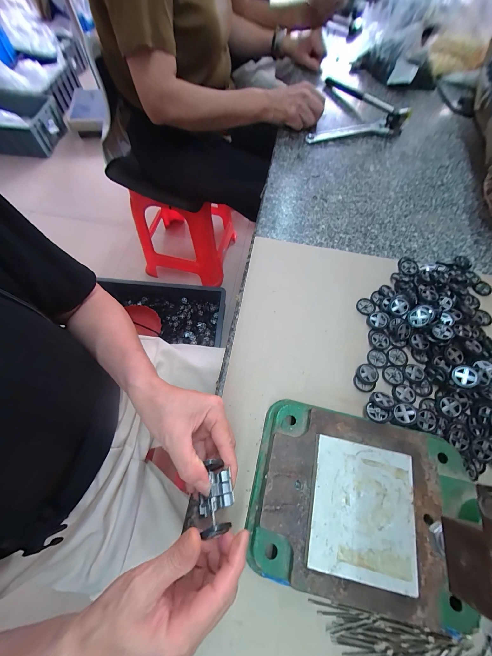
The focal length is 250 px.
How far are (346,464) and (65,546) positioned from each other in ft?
1.265

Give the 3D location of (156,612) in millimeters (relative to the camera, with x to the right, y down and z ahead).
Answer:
(-65, 204, 177)

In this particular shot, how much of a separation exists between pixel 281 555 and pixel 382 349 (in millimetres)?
269

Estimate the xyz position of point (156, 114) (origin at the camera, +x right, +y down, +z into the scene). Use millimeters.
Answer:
(-194, -462, 533)

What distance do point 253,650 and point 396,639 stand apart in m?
0.133

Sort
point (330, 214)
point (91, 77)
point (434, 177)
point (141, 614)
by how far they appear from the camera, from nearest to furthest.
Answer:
point (141, 614) < point (330, 214) < point (434, 177) < point (91, 77)

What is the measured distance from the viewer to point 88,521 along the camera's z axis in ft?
1.127

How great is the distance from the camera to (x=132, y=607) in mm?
172

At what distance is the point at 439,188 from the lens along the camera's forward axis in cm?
50.8

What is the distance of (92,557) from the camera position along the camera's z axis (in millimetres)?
344

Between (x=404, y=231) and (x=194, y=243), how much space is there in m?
0.742

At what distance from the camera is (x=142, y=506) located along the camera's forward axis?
41.1 centimetres

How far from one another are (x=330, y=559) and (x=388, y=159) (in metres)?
0.698

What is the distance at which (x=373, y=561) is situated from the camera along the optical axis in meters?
0.212

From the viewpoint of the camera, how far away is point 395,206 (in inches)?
18.70

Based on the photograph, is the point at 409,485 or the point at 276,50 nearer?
the point at 409,485

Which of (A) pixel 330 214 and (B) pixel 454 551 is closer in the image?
(B) pixel 454 551

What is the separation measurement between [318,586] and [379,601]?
5.1 cm

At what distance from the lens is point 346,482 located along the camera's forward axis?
9.29 inches

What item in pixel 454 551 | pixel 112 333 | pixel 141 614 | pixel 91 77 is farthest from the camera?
pixel 91 77

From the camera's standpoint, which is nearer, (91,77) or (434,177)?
(434,177)

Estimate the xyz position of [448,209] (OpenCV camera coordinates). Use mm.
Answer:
(394, -231, 481)

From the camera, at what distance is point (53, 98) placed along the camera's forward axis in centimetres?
149.8
